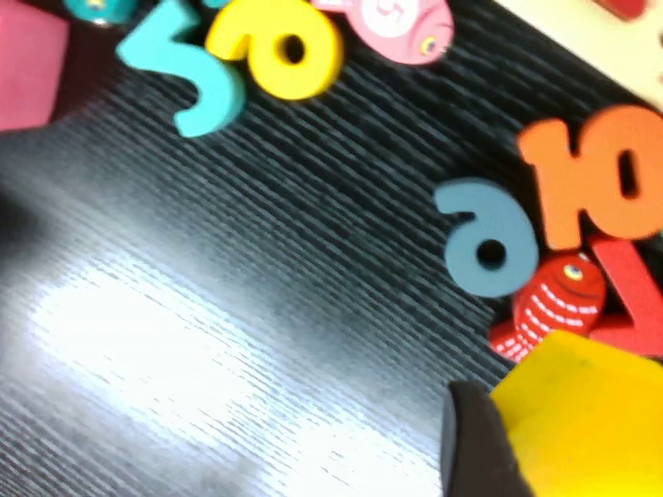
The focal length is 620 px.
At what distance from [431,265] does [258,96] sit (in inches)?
3.17

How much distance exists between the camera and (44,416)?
26.7 cm

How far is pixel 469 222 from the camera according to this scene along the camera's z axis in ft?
0.648

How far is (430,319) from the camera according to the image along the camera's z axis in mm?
219

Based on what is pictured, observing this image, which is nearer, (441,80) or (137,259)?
(441,80)

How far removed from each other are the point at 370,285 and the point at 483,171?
0.054m

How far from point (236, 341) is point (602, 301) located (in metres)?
0.127

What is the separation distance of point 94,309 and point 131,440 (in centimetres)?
5.9

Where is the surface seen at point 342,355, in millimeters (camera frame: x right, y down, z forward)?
(7, 37, 228)

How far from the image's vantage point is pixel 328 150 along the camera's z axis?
0.677 ft

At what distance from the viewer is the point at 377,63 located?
7.67 inches

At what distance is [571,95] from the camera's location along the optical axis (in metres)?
0.186

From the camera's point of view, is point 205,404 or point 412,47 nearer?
point 412,47

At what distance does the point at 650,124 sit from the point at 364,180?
0.276 feet

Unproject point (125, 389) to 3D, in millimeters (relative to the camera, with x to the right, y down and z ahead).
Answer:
(-79, 54, 253)

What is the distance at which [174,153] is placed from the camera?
21.8 cm

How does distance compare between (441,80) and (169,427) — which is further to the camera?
(169,427)

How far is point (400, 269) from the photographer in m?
0.214

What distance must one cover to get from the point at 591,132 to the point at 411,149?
0.052 metres

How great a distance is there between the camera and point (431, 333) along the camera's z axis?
0.723 ft

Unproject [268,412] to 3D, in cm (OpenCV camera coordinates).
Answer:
(-2.1, 6.1, 24.2)
